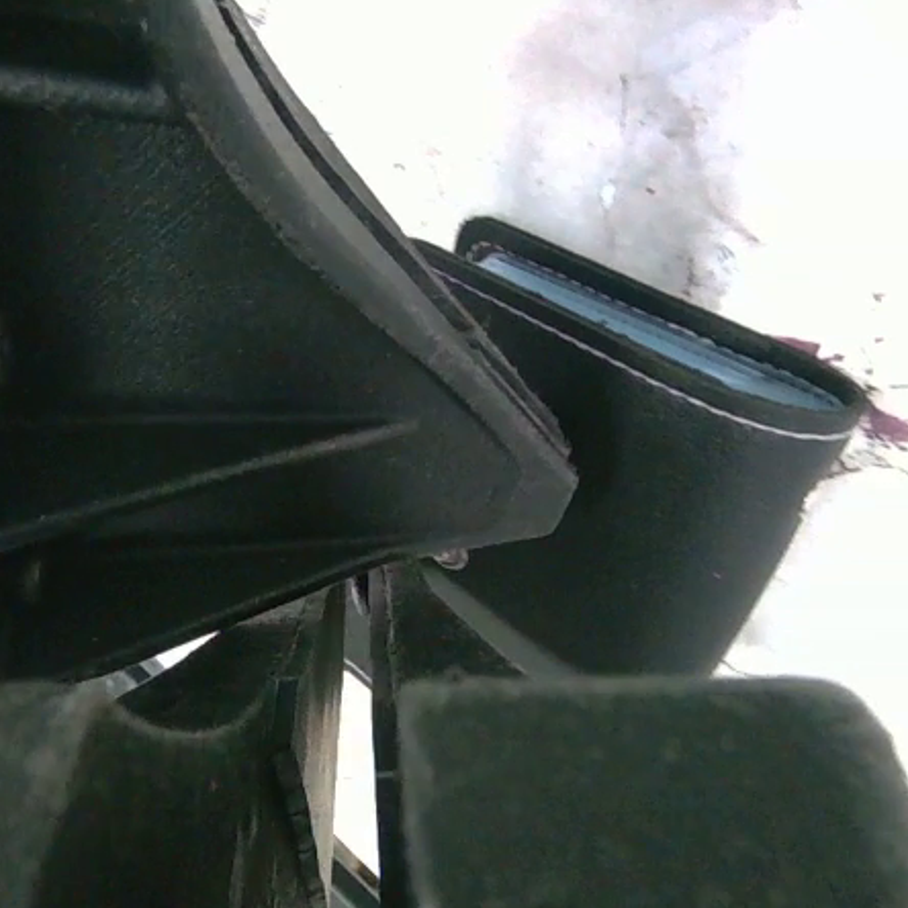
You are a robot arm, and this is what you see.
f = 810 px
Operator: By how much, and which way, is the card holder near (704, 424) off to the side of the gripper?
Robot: Looks like 4.9 cm right.
